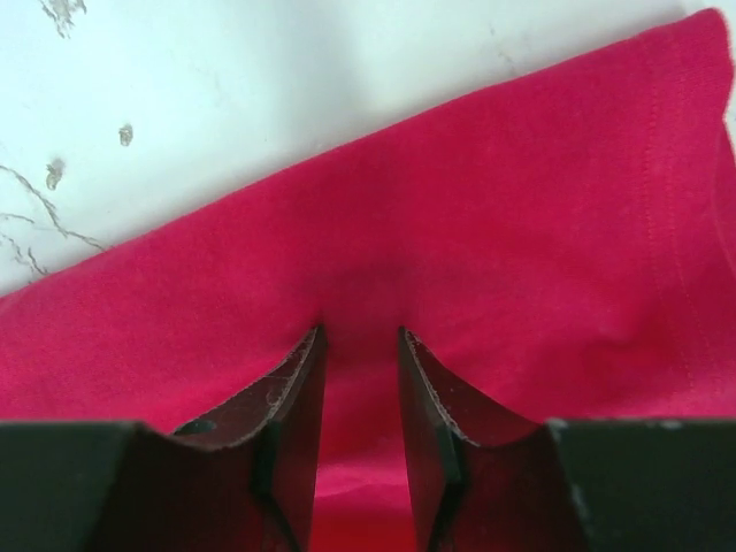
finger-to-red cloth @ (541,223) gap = 6.8cm
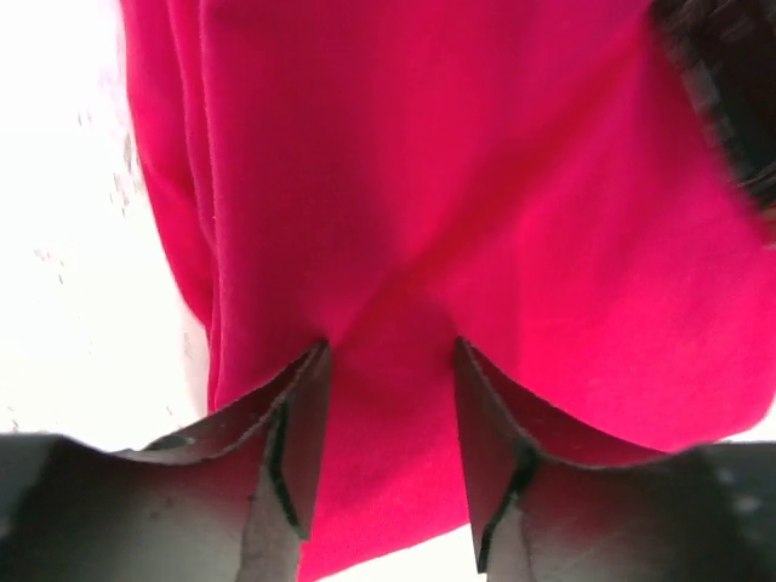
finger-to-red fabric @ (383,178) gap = 5.3cm
